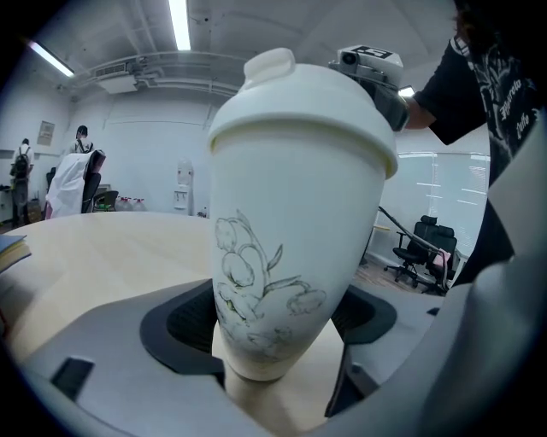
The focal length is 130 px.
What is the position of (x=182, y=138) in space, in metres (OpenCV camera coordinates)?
(-1.868, -1.622, 2.093)

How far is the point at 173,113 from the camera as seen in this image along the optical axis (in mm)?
1887

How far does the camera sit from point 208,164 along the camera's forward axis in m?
2.390

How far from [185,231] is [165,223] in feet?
0.417

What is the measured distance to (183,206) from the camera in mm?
2189

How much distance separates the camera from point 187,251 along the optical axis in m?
0.273

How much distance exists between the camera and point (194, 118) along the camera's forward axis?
2.087 m

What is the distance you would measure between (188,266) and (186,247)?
0.289 ft

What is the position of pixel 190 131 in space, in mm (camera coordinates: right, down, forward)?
(-1729, -1800, 2119)

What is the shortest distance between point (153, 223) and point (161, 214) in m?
0.155

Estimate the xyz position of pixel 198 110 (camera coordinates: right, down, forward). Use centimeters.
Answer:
(-160.8, -230.8, 207.9)

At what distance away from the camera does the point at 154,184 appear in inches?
80.21

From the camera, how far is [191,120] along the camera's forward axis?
2.075 meters

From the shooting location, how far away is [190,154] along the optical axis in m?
2.219

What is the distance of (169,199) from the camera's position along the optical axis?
2.205m

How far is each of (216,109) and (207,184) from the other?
1.716 meters

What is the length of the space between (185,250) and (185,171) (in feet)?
8.383
